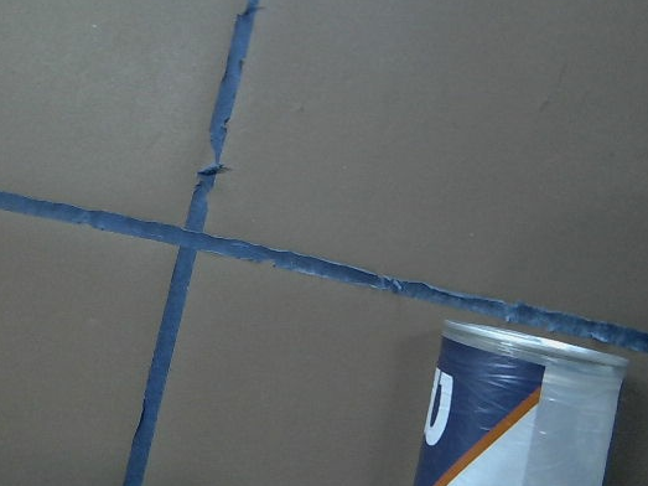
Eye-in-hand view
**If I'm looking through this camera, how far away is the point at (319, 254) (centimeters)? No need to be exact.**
30 centimeters

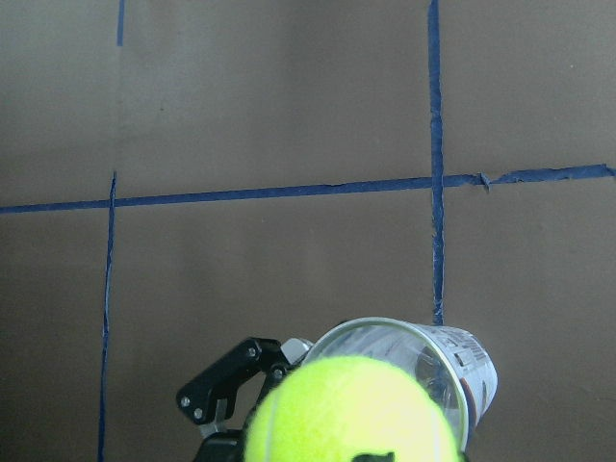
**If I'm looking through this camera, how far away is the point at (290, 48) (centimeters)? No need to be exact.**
46 centimeters

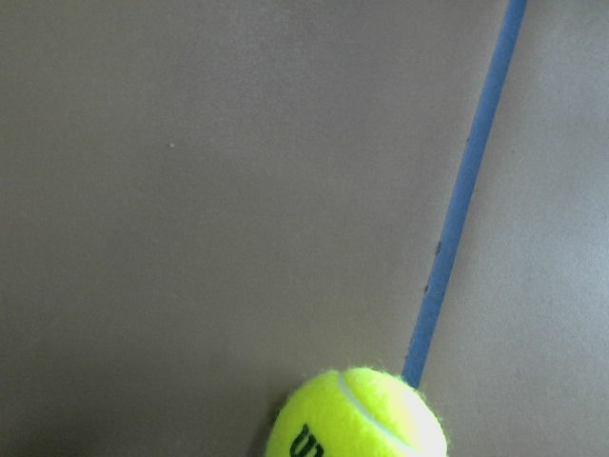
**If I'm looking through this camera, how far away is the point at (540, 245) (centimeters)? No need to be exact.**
23 centimeters

